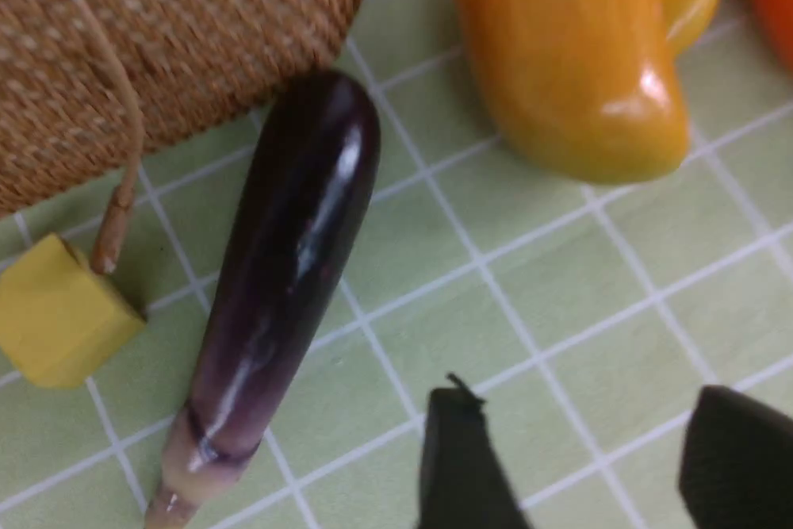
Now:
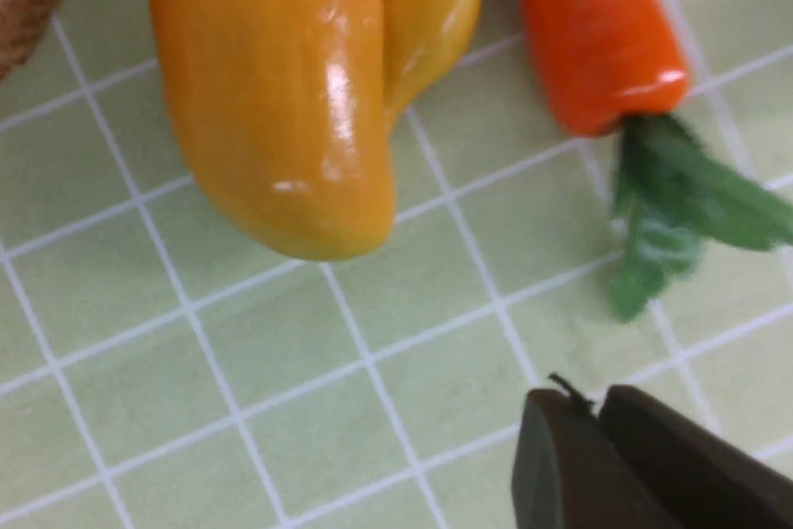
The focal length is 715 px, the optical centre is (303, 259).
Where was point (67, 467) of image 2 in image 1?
[383, 413]
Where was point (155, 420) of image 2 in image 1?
[461, 365]
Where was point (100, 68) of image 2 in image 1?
[387, 71]
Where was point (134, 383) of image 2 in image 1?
[437, 331]
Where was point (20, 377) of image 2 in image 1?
[333, 331]
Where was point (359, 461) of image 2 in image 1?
[665, 393]
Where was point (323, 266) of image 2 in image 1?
[601, 216]
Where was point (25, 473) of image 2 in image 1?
[345, 420]
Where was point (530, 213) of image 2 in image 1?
[780, 159]
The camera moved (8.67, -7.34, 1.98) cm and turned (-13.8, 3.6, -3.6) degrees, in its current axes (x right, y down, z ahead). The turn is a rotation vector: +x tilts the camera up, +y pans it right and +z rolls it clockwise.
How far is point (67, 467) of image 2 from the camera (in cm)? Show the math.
Match in image 1: (383, 413)
Lens distortion: small
Without the rotation = (383, 413) rotated by (13.8, -3.6, 3.6) degrees = (332, 241)
Disparity in x = 332 - 67 = 265 px
Pixels from centre = 332 - 303 = 29 px
Depth = (focal length · move right - pixels from centre · move ahead) / disparity = (715 · 8.67 - 29 · 1.98) / 265 = (6199.05 - 57.42) / 265 = 6141.63 / 265 = 23.2 cm
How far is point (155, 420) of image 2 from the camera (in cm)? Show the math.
Match in image 1: (461, 365)
Lens distortion: small
Without the rotation = (461, 365) rotated by (13.8, -3.6, 3.6) degrees = (412, 200)
Disparity in x = 412 - 155 = 257 px
Pixels from centre = 412 - 303 = 109 px
Depth = (focal length · move right - pixels from centre · move ahead) / disparity = (715 · 8.67 - 109 · 1.98) / 257 = (6199.05 - 215.82) / 257 = 5983.23 / 257 = 23.3 cm
